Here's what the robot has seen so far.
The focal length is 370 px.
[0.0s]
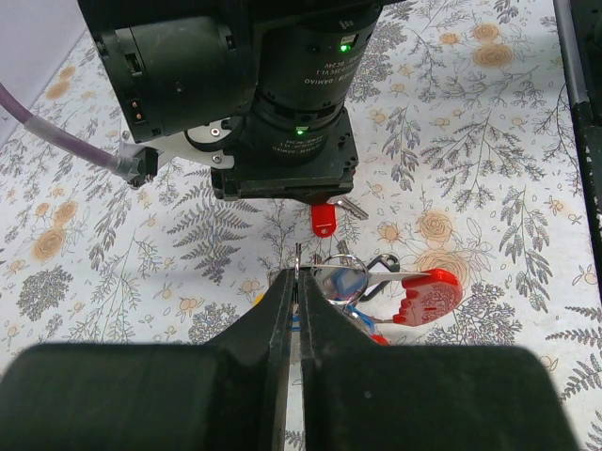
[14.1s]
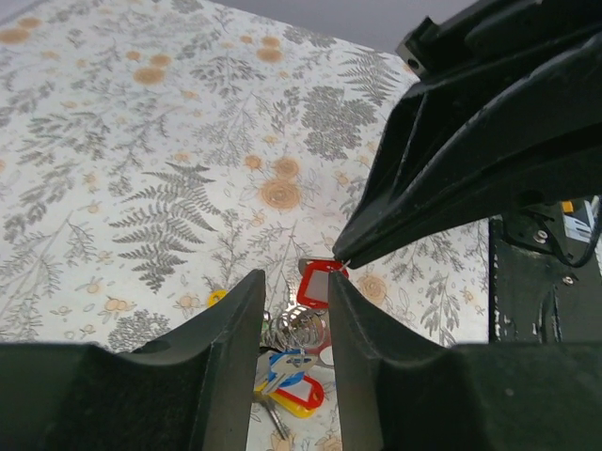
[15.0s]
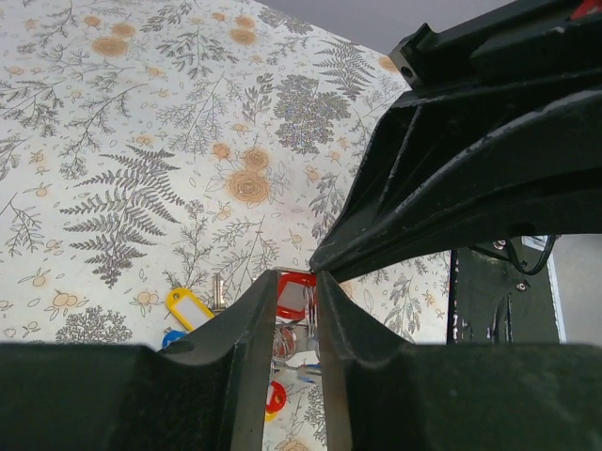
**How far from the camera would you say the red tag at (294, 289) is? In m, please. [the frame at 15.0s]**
0.176 m.

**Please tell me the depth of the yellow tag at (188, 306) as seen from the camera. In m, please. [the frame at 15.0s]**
0.301 m.

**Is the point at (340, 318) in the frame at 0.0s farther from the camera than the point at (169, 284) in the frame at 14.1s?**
Nope.

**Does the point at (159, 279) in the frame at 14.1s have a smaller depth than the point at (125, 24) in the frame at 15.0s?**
Yep.

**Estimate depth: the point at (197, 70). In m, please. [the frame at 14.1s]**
0.510 m.

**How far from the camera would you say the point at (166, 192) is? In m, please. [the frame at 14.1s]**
0.381 m.

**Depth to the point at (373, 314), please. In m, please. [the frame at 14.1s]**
0.097 m.

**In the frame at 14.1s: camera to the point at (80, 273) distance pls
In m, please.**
0.316 m.

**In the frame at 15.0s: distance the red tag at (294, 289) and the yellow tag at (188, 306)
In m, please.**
0.158 m.

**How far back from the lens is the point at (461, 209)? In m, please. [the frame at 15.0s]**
0.122 m.

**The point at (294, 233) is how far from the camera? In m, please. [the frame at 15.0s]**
0.369 m.

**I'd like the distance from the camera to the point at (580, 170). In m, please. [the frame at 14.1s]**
0.108 m.

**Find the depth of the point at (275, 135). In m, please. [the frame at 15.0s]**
0.437 m.

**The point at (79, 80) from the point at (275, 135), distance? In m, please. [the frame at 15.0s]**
0.226 m.

